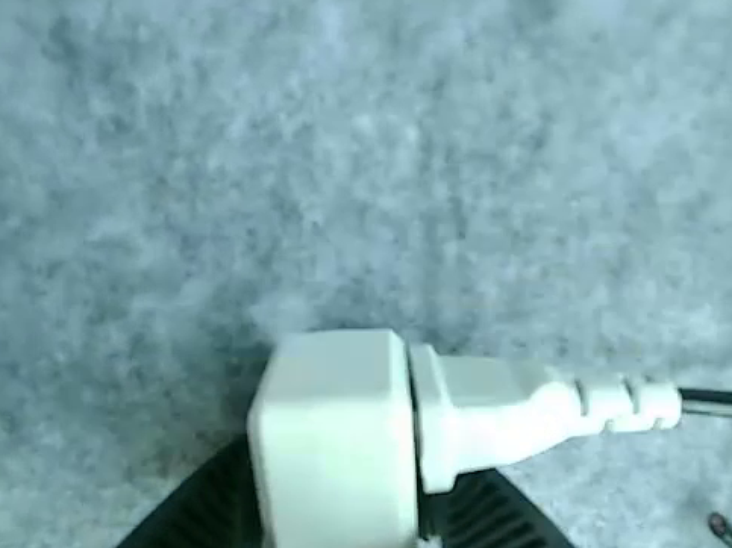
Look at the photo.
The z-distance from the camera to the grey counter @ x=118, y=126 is 0.099 m.
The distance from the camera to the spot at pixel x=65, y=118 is 0.098 m.
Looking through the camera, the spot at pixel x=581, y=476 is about 0.126 m away.
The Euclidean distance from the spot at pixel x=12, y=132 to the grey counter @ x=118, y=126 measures 0.014 m.
